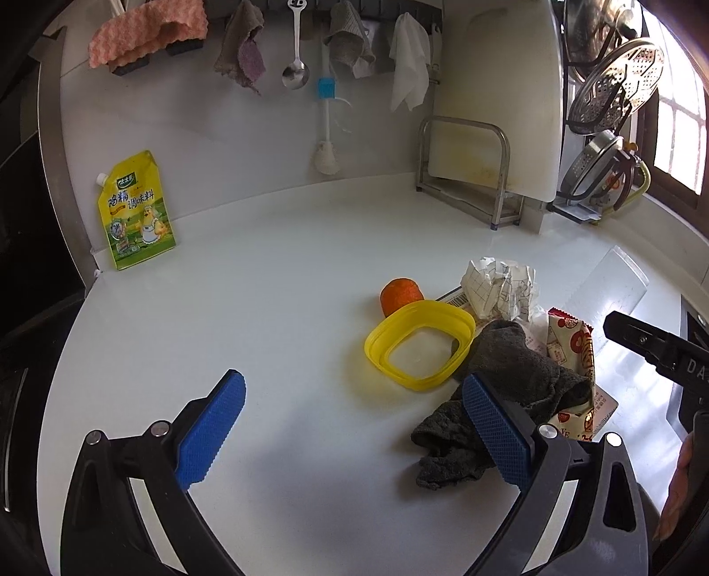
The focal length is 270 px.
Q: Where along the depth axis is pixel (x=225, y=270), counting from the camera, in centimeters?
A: approx. 31.1 centimeters
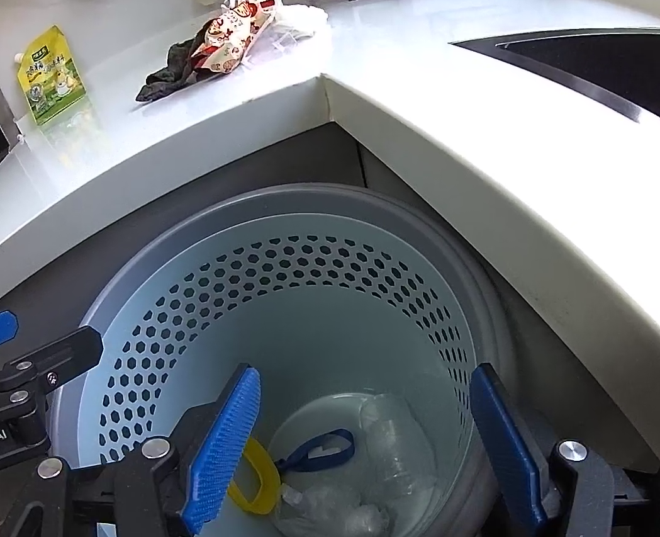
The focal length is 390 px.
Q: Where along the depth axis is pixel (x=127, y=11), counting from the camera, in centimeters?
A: approx. 55.2 centimeters
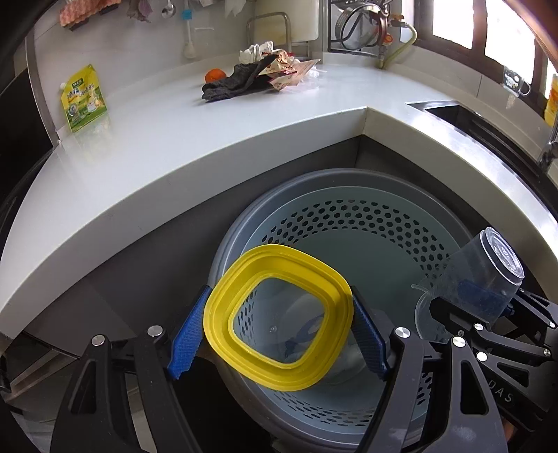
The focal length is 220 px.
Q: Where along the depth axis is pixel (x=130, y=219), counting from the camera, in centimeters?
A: approx. 12.0 centimeters
